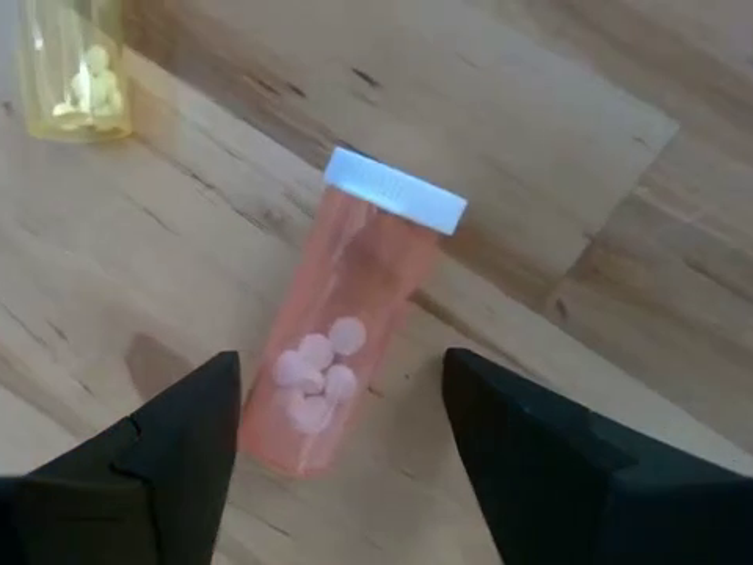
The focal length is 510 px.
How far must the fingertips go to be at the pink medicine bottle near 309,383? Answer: 1.1 centimeters, roughly.
